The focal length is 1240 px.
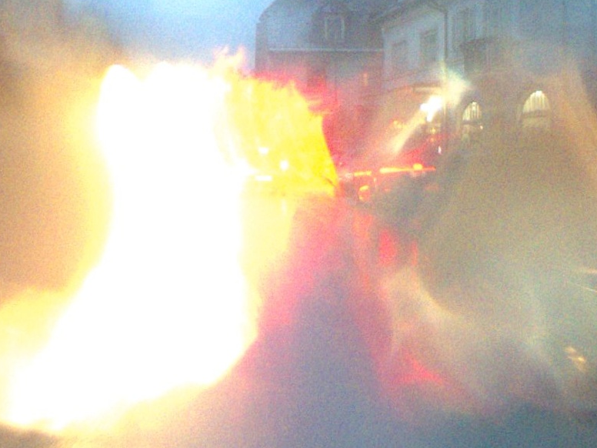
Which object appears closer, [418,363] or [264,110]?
[418,363]

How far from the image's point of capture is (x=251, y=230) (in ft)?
130

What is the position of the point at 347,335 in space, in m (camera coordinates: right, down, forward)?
(0.39, 0.83, 9.81)

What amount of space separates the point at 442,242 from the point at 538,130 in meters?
22.8

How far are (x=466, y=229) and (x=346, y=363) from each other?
1137cm

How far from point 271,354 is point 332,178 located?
29068 millimetres

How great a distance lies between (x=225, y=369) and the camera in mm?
8287

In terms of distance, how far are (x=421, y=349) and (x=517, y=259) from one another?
34.8 ft

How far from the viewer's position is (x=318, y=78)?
69530 millimetres

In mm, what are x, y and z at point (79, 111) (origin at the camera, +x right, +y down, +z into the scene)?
(-11224, -5540, 63884)

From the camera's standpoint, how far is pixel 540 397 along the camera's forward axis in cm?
780

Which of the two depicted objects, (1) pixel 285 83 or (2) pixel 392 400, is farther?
(1) pixel 285 83

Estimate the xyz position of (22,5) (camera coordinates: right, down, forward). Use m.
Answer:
(-6.92, -5.21, 31.01)

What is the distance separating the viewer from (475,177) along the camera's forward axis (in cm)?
1986

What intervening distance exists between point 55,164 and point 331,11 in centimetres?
1771

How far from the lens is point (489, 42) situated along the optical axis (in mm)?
41447

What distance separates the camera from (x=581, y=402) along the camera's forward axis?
7618 millimetres

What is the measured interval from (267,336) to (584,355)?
244cm

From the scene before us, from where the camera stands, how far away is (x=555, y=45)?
37900 millimetres

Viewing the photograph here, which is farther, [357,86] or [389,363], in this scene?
[357,86]

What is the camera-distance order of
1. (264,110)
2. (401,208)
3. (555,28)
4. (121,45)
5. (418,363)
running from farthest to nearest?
(264,110), (121,45), (555,28), (401,208), (418,363)

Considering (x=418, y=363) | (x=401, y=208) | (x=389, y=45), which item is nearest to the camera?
(x=418, y=363)

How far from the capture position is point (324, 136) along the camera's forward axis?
6761 centimetres
